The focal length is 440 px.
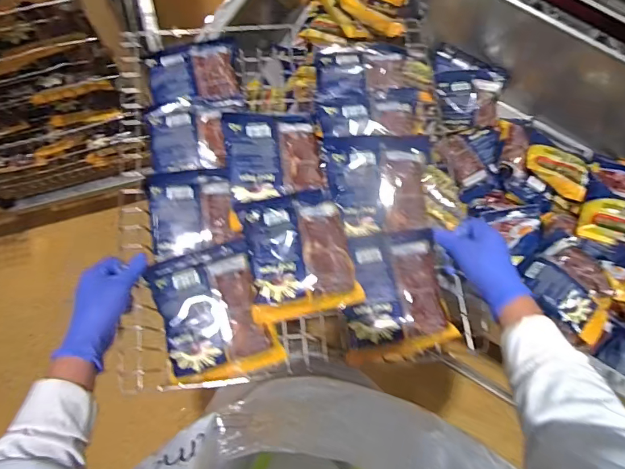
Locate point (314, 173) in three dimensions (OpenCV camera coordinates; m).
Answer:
(0.003, -0.086, 0.629)

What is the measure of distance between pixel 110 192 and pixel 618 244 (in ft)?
4.405

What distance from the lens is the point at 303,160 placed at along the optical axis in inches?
24.51

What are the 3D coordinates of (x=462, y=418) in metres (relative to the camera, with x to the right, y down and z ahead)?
(0.438, 0.540, 1.322)

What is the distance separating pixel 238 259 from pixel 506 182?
55.3cm

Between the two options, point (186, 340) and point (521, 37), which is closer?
point (186, 340)

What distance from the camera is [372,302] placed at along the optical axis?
1.925ft

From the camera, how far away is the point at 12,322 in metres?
1.398

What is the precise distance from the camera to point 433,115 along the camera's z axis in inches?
35.27

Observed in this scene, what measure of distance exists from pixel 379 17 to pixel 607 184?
52.9cm

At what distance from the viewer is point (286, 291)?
57.7 centimetres

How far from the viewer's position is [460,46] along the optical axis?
3.011ft

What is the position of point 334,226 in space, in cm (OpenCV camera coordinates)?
(3.0, -1.1, 60.7)

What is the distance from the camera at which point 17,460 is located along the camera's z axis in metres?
0.380

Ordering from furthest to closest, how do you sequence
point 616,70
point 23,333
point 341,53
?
point 23,333
point 616,70
point 341,53

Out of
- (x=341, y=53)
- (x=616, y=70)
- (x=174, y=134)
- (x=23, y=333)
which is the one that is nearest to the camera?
(x=174, y=134)

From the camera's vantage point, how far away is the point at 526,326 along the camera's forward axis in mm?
465

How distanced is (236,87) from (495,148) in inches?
20.63

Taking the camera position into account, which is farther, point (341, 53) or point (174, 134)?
point (341, 53)

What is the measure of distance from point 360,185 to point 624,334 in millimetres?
568

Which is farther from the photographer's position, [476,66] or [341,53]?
[476,66]

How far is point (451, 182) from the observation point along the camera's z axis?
87.8 cm

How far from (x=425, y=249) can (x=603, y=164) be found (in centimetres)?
50.4
